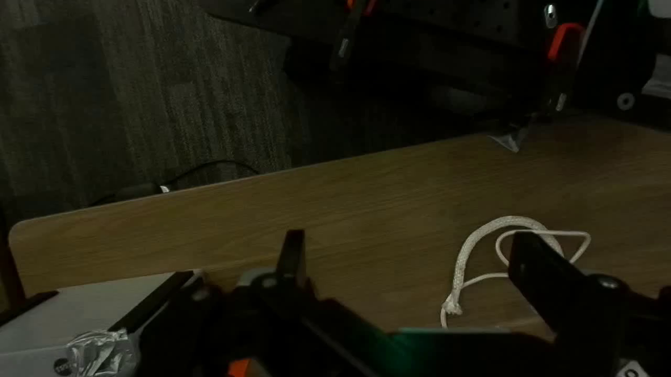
Between the spot at pixel [248, 52] and the spot at pixel [192, 239], which is at greater depth?
spot at pixel [248, 52]
Estimate how far the spot at pixel [248, 52] lies from the spot at pixel [338, 251] in the physical scene. (Unit: cm)
88.6
How much distance separates the camera from the spot at pixel [575, 256] in cm?
55.7
Pick the farther one: the spot at pixel [563, 248] or the spot at pixel [274, 23].
spot at pixel [563, 248]
Could you work out the distance between the spot at pixel [197, 179] and the spot at pixel [575, 256] in cm?
108.3
